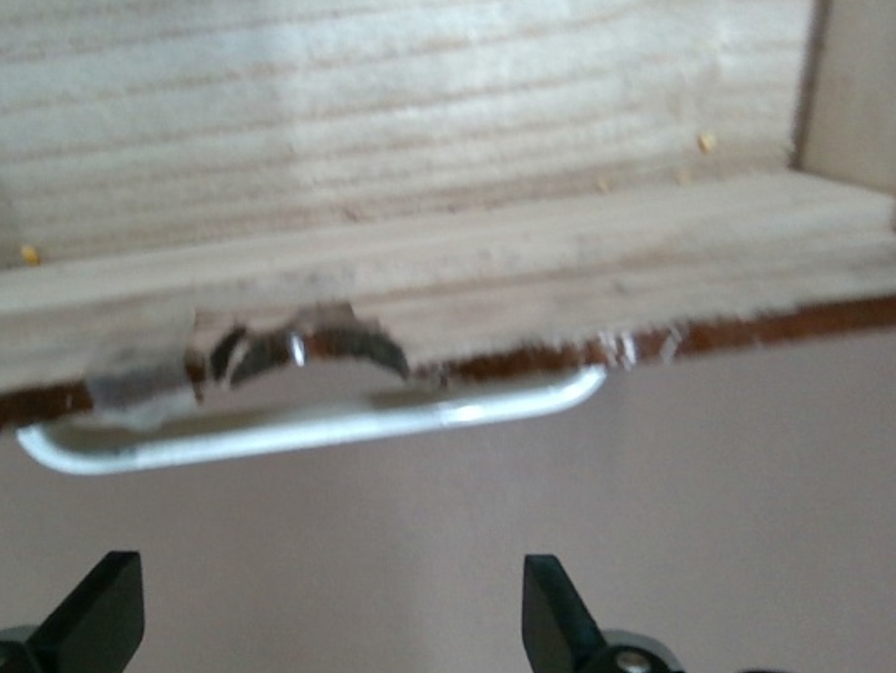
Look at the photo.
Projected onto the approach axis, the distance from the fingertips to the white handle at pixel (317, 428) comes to 10 centimetres.
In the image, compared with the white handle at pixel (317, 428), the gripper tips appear lower.
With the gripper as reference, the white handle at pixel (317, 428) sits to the left.
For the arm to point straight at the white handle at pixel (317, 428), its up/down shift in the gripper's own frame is 2 centimetres up.
